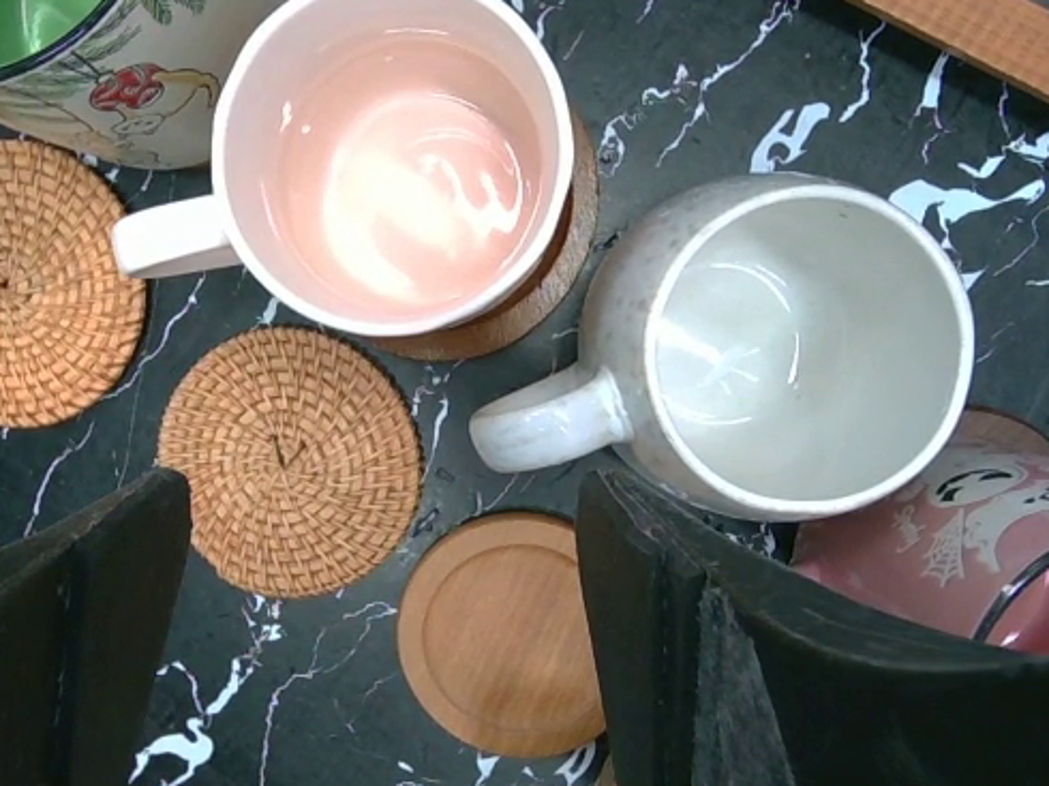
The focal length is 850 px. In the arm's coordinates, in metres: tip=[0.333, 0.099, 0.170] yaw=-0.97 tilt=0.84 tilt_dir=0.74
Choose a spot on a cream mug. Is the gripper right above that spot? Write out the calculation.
Cream mug: pixel (776, 365)
Where the gripper would land: (457, 416)
Error right in the image ~ 0.106 m
Error up in the image ~ 0.020 m
Image right, in the arm's axes = (cos(yaw), sin(yaw)) = (cos(-0.97), sin(-0.97)) = (0.565, -0.825)
Image up, in the arm's axes = (-sin(yaw), cos(yaw)) = (0.825, 0.565)
Move = error right * image right + error up * image up = 0.106 * (0.565, -0.825) + 0.020 * (0.825, 0.565) = (0.076, -0.076) m
New position = tip + move = (0.333, 0.099) + (0.076, -0.076) = (0.409, 0.023) m
Length of the move = sqrt(0.076**2 + (-0.076)**2) = 0.107 m
Lined up (within 0.02 m)? 0.107 >= 0.02, so no
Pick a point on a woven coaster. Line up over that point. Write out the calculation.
Woven coaster: pixel (9, 311)
Where the gripper would land: (457, 416)
Error right in the image ~ -0.167 m
Error up in the image ~ 0.037 m
Image right, in the arm's axes = (cos(yaw), sin(yaw)) = (cos(-0.97), sin(-0.97)) = (0.565, -0.825)
Image up, in the arm's axes = (-sin(yaw), cos(yaw)) = (0.825, 0.565)
Move = error right * image right + error up * image up = -0.167 * (0.565, -0.825) + 0.037 * (0.825, 0.565) = (-0.064, 0.159) m
New position = tip + move = (0.333, 0.099) + (-0.064, 0.159) = (0.269, 0.258) m
Length of the move = sqrt((-0.064)**2 + 0.159**2) = 0.171 m
Lined up before moving (within 0.02 m)? 0.171 >= 0.02, so no
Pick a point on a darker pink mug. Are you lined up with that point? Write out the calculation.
Darker pink mug: pixel (990, 551)
Where the gripper would land: (457, 416)
Error right in the image ~ 0.124 m
Error up in the image ~ -0.019 m
Image right, in the arm's axes = (cos(yaw), sin(yaw)) = (cos(-0.97), sin(-0.97)) = (0.565, -0.825)
Image up, in the arm's axes = (-sin(yaw), cos(yaw)) = (0.825, 0.565)
Move = error right * image right + error up * image up = 0.124 * (0.565, -0.825) + (-0.019) * (0.825, 0.565) = (0.054, -0.113) m
New position = tip + move = (0.333, 0.099) + (0.054, -0.113) = (0.387, -0.014) m
Length of the move = sqrt(0.054**2 + (-0.113)**2) = 0.125 m
Lined up (within 0.02 m)? 0.125 >= 0.02, so no
